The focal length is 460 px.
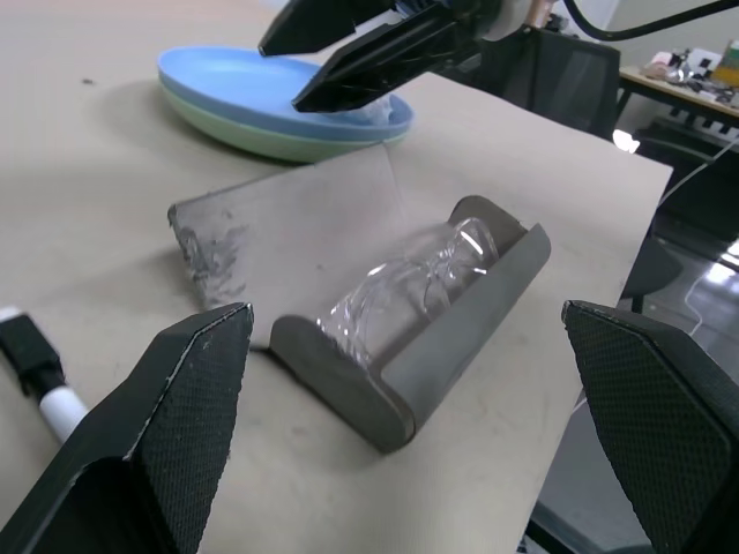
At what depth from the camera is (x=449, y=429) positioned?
6.14 inches

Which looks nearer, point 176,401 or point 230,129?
point 176,401

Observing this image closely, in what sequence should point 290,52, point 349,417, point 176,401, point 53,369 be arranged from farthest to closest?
point 290,52 > point 349,417 > point 53,369 > point 176,401

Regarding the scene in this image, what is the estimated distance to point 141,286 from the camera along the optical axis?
0.168 m

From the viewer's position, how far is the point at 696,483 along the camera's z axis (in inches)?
2.46

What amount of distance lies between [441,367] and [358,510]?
5.7 cm

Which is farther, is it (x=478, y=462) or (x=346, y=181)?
(x=346, y=181)

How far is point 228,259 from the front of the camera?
16.7 centimetres

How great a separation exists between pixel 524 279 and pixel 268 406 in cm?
14.1

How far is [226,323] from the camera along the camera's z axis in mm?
88

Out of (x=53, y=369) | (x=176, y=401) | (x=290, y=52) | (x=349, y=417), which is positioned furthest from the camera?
(x=290, y=52)

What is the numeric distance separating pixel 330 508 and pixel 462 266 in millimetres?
128

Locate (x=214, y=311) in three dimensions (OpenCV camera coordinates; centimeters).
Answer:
(-3.2, 0.6, 9.1)

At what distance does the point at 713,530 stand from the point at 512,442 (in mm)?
100

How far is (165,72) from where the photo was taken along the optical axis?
0.914 feet

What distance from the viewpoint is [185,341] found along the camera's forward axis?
7.2 centimetres

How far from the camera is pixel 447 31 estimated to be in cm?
19.1

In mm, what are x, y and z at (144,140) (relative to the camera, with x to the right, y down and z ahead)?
(-135, -84, 268)

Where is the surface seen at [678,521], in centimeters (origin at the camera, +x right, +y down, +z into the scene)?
(4.5, 3.5, 6.6)

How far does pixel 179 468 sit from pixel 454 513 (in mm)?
92

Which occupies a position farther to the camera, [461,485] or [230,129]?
[230,129]

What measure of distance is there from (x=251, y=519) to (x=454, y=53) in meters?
0.192

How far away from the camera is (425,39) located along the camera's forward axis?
0.187 metres
